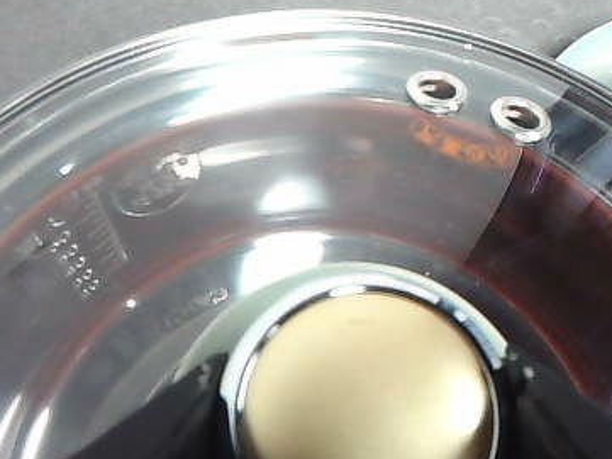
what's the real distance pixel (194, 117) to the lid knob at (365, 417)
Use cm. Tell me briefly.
My estimate is 12.2 centimeters.
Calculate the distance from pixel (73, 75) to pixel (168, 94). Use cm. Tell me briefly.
2.4 centimeters or so.
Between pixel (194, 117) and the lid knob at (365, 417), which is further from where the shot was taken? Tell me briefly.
My answer is pixel (194, 117).
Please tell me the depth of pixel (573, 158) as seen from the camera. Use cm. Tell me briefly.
Somewhere near 20.4 centimeters.
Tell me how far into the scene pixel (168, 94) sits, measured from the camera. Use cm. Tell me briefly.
Its depth is about 20.9 centimeters.
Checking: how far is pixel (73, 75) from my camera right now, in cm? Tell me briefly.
It's roughly 20.6 centimeters from the lens.
